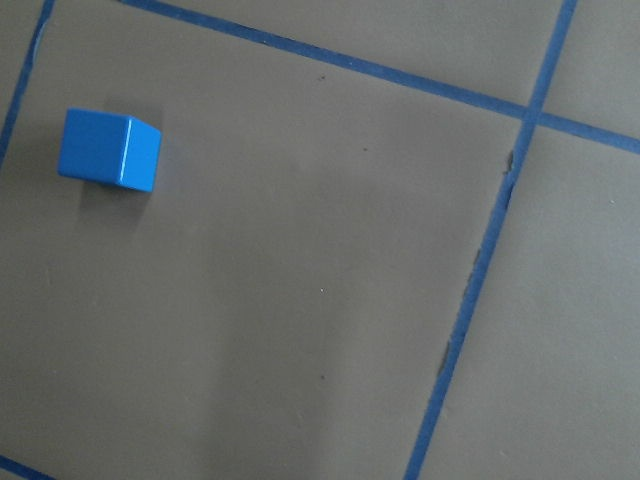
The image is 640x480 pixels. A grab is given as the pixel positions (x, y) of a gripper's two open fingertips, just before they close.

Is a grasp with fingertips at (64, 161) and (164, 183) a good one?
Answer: Yes

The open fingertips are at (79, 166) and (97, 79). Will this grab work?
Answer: No

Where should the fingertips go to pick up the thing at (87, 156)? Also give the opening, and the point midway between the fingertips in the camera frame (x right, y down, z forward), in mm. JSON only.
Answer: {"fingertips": [[107, 197], [126, 109]], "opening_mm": 70, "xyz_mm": [-158, -66, 358]}

